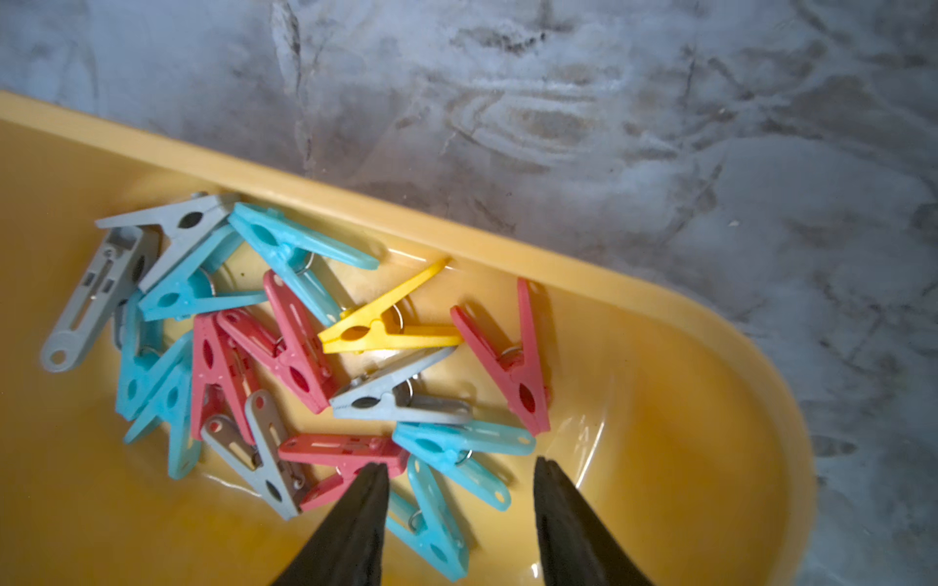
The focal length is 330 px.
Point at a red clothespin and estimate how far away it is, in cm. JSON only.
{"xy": [291, 355], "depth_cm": 12.8}
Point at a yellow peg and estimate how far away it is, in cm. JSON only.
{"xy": [359, 332], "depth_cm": 12.9}
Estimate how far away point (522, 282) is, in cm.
11.9
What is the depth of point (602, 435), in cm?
13.5
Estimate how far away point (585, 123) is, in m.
0.12
